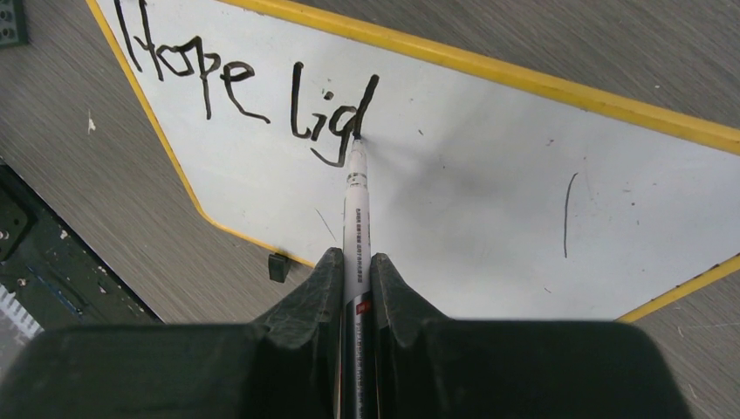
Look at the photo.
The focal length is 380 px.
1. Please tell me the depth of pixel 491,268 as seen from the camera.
Approximately 226 mm.
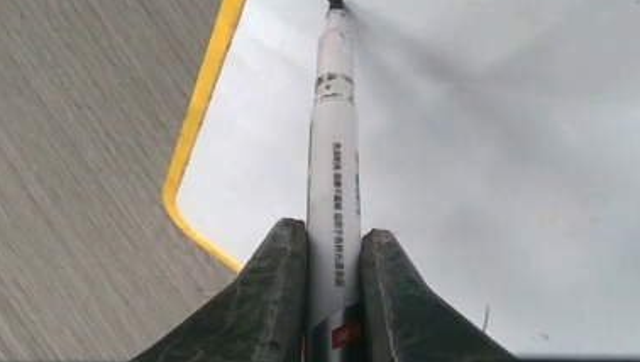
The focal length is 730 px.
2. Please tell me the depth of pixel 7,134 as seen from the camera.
Approximately 326 mm.
